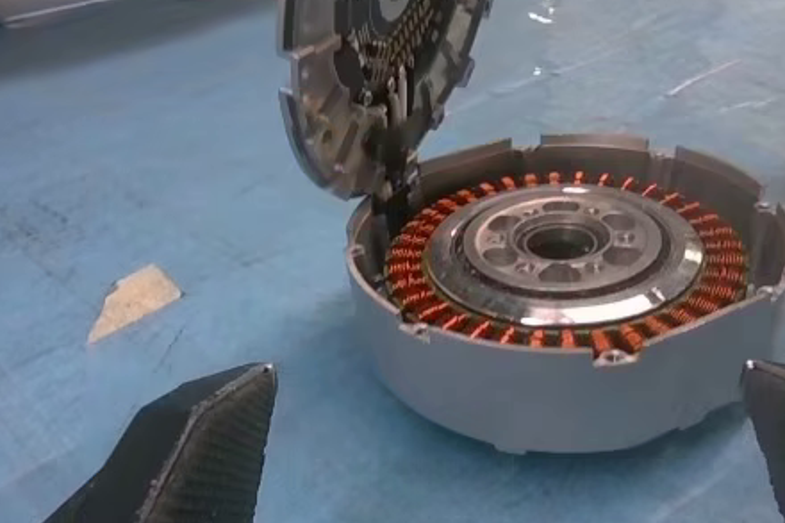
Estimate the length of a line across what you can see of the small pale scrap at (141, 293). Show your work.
Physical span: about 2.4 cm
Edges: (95, 319), (170, 278)
Apparent span = sqrt((170 - 95)^2 + (319 - 278)^2) = 85 px
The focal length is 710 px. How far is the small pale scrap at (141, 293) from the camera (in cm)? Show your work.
Depth = focal length * physical span / apparent span = 710 * 2.4 / 85 = 20.0 cm
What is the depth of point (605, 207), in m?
0.167
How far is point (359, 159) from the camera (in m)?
0.154
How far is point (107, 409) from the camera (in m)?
0.164
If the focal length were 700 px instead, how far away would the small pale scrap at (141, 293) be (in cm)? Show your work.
Depth = focal length * physical span / apparent span = 700 * 2.4 / 85 = 19.8 cm
